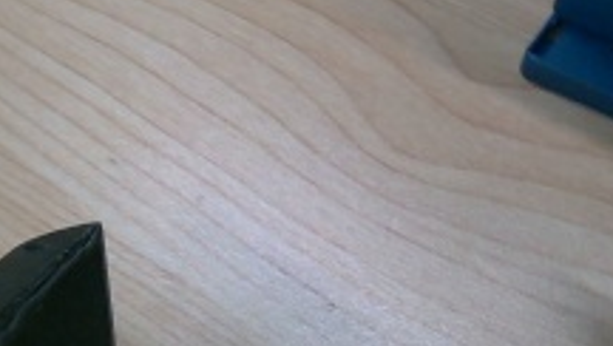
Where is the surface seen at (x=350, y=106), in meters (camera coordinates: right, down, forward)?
(0.010, -0.015, 0.138)

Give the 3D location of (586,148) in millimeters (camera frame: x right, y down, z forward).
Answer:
(57, -5, 124)

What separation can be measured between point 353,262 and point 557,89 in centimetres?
5.8

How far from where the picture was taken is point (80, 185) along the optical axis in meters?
0.136

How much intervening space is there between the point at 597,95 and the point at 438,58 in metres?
0.035

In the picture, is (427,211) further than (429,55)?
No

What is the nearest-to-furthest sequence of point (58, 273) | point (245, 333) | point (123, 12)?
point (58, 273)
point (245, 333)
point (123, 12)

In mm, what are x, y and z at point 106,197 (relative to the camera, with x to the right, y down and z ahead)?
(-43, 5, 134)

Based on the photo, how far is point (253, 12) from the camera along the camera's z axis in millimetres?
157

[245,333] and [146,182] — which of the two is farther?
[146,182]

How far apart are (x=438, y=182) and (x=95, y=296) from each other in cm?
7.0

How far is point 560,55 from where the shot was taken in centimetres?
13.0

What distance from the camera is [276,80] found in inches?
5.67

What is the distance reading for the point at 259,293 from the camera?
0.118 metres

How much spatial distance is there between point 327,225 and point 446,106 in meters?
0.038

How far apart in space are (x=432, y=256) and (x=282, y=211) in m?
0.032

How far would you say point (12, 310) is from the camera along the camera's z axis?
0.067 meters

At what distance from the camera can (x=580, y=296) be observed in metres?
0.109

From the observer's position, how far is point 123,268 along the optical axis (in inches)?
4.92

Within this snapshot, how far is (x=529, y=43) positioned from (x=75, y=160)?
103 mm

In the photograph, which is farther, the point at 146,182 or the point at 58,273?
the point at 146,182

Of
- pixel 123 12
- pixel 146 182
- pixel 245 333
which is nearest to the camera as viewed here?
pixel 245 333

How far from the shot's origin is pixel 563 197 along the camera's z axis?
119mm
